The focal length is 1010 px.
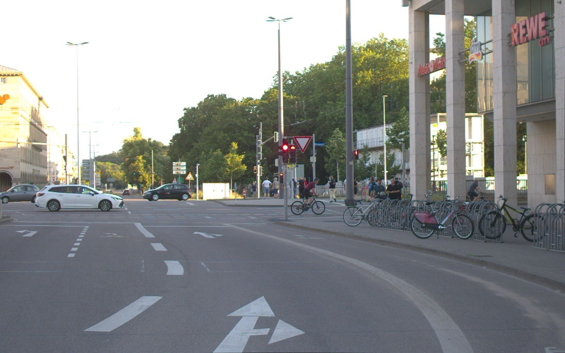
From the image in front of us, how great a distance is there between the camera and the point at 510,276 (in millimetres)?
15888

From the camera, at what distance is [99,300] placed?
11761mm

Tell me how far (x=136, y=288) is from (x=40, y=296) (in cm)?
139

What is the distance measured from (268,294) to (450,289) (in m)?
2.63

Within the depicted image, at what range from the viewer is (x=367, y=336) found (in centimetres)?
915

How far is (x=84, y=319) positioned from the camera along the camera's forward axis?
33.3ft

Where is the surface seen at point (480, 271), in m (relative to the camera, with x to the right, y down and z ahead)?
(3.30, 1.62, 16.63)

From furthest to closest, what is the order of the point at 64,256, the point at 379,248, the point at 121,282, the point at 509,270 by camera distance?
the point at 379,248 > the point at 64,256 > the point at 509,270 > the point at 121,282

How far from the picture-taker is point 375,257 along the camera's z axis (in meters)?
19.6

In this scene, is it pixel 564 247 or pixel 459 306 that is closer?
pixel 459 306

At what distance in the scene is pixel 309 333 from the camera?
9.33m

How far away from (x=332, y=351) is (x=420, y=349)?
794mm

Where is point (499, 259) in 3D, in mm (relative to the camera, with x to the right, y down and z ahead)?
(3924, 1538, 18094)

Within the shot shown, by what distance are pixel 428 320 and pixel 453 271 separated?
6442mm

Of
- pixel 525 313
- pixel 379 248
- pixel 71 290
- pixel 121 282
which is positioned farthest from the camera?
pixel 379 248

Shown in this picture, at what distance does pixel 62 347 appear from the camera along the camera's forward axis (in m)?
8.49

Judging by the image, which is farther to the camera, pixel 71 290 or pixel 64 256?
pixel 64 256

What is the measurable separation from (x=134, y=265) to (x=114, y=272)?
145cm

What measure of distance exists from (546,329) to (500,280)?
5323 mm

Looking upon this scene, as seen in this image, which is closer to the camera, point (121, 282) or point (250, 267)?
point (121, 282)

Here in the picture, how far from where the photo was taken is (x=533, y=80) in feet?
135

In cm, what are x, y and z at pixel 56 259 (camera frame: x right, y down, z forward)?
(-402, 154, 1808)

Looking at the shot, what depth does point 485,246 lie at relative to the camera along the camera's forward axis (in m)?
22.3
